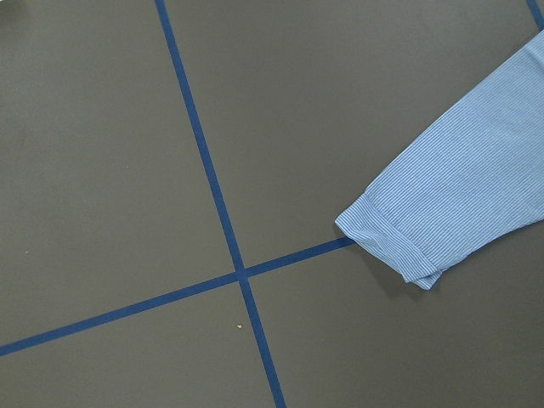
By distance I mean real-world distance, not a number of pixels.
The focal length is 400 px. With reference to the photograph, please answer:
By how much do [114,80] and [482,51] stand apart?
1.363 ft

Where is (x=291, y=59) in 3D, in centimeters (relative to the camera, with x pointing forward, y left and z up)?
(44.6, -2.1, 16.5)

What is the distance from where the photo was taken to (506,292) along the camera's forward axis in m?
0.404

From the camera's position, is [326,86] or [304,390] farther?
[326,86]

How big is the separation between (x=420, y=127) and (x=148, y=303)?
0.348 metres

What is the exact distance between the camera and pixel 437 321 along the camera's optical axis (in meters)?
0.404

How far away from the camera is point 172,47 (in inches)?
17.92

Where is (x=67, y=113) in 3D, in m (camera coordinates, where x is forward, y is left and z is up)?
(0.450, 0.234, 0.106)

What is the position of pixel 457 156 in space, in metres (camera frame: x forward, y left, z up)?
(0.420, -0.197, 0.053)

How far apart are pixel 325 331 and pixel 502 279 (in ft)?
0.627

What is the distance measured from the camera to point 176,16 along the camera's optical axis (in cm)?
46.0

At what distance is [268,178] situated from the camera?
0.430 meters

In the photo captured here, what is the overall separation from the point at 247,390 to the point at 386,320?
15.9cm

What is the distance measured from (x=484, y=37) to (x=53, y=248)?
1.736ft

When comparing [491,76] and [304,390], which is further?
[491,76]

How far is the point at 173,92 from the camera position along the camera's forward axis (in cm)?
44.8

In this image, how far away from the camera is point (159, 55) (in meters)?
0.454

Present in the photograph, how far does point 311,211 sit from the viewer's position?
424 millimetres

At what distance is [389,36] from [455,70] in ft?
0.266

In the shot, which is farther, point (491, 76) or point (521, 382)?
point (491, 76)

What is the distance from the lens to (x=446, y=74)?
0.436 m
